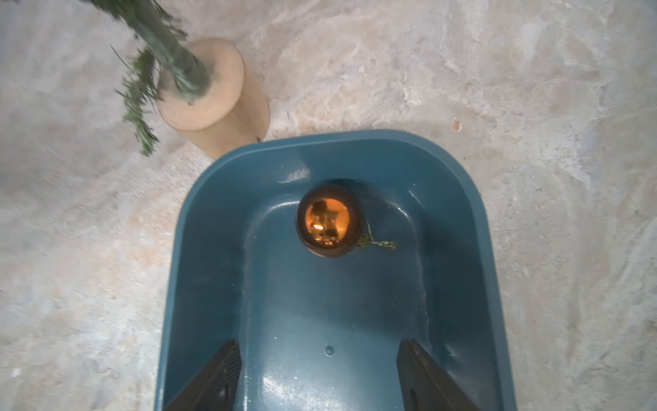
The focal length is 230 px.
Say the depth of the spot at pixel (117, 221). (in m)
about 0.231 m
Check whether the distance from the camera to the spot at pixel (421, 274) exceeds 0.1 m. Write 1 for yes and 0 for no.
1
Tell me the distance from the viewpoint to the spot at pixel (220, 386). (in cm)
about 7.4 cm
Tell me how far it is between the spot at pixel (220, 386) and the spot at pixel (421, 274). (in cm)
about 14.2 cm
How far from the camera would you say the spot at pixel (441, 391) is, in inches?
about 2.5 in
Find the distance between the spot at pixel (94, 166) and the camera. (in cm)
about 25.1 cm
